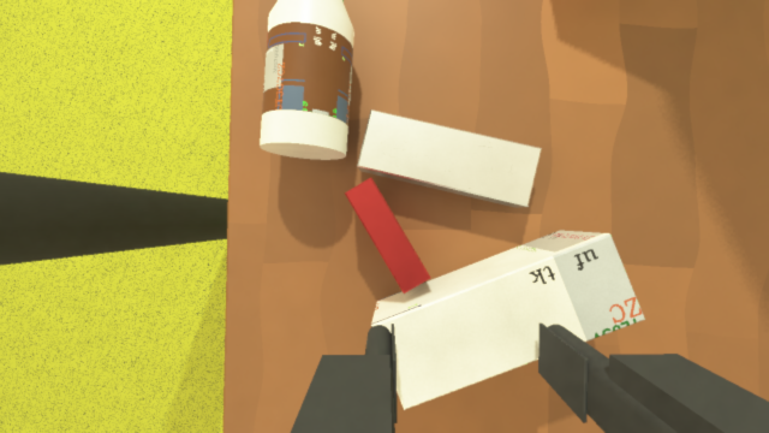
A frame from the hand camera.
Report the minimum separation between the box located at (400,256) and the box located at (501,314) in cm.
About 0.5 centimetres.
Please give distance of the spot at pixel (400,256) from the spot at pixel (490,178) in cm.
About 6.3 centimetres.
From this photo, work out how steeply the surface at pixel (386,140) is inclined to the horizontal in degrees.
About 0°.
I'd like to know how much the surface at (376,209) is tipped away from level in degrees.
About 0°.
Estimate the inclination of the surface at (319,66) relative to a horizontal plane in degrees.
About 27°.
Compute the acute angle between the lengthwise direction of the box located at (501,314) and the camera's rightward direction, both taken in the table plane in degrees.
About 21°.
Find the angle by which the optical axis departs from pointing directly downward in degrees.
About 2°.
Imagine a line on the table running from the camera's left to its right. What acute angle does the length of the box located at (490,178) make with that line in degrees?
About 13°.
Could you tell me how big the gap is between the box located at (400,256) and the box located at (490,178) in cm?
About 0.5 centimetres.
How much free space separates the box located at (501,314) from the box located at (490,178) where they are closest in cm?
About 2.1 centimetres.
